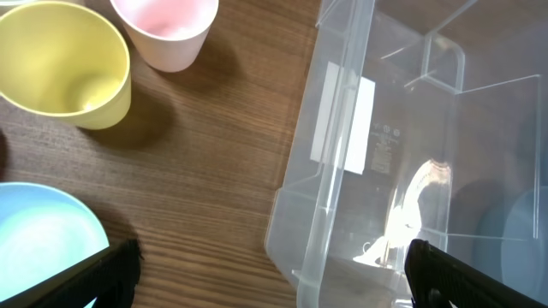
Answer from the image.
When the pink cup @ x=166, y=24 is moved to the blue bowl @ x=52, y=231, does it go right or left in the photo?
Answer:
left
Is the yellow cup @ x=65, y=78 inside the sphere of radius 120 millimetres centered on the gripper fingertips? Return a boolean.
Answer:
false
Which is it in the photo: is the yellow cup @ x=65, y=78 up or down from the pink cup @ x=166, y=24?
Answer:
down
